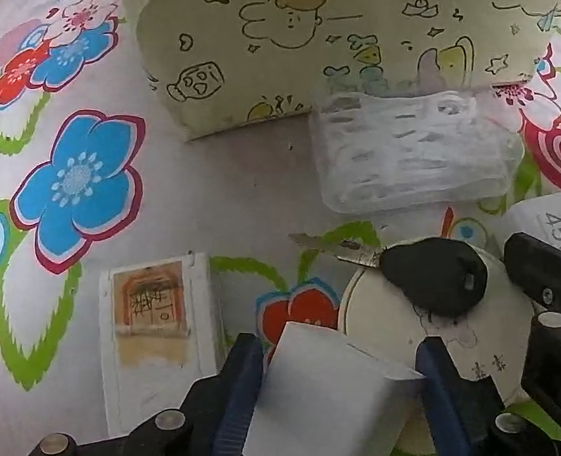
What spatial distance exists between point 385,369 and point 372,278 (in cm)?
5.0

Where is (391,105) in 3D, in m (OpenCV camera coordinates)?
(0.049, -0.055, 0.170)

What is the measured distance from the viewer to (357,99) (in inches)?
6.84

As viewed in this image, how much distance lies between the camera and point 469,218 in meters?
0.161

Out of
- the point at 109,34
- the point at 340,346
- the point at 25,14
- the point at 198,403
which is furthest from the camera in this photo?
the point at 25,14

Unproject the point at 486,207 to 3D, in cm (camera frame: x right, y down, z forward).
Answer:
(9.1, -1.0, 16.2)

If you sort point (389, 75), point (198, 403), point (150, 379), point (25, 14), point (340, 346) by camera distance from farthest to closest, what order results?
1. point (25, 14)
2. point (389, 75)
3. point (150, 379)
4. point (340, 346)
5. point (198, 403)

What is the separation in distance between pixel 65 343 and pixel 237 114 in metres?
0.127

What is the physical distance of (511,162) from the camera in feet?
0.500

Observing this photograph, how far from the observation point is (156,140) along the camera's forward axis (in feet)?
0.638

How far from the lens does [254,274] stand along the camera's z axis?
0.518 ft

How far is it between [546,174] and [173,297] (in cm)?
17.9

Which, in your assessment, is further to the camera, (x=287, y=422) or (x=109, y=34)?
(x=109, y=34)

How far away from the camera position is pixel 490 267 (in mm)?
138

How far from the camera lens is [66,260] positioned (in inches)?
6.66

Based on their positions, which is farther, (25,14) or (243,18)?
(25,14)

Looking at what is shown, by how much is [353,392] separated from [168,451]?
0.153ft

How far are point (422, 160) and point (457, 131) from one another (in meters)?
0.025

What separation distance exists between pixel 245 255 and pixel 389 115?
0.086 metres

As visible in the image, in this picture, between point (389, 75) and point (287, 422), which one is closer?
point (287, 422)

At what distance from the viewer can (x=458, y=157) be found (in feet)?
0.506

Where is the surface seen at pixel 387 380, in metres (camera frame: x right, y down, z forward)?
(0.025, 0.037, 0.089)

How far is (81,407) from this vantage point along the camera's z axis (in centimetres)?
13.9
